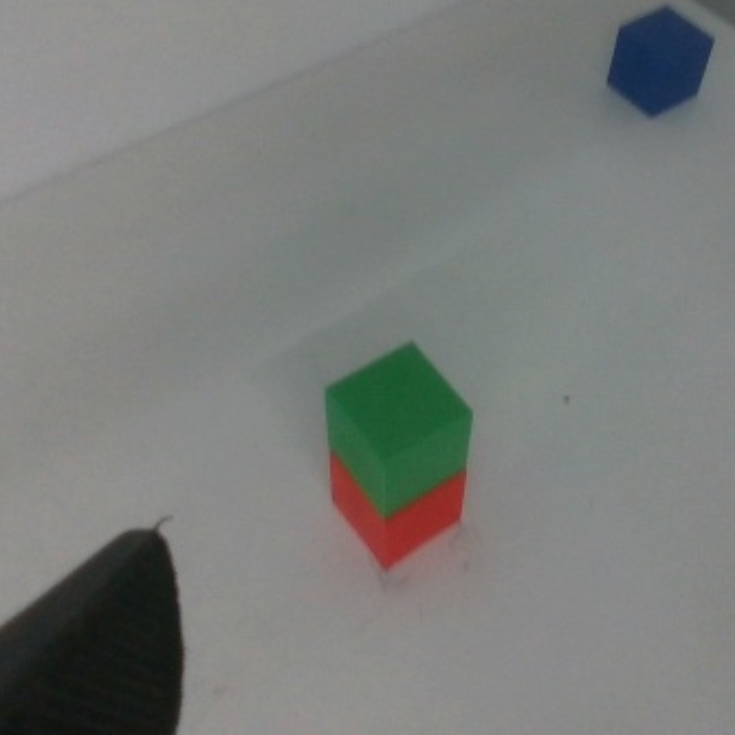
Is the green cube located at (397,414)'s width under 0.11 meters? yep
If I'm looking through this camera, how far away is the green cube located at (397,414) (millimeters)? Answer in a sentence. Seen from the camera, the green cube located at (397,414) lies at a depth of 452 millimeters.
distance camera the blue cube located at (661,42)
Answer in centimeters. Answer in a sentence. From where the picture was taken, the blue cube located at (661,42) is about 72.1 centimeters away.
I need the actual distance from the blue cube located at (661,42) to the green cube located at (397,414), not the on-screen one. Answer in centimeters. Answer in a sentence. The green cube located at (397,414) lies at a distance from the blue cube located at (661,42) of about 40.6 centimeters.
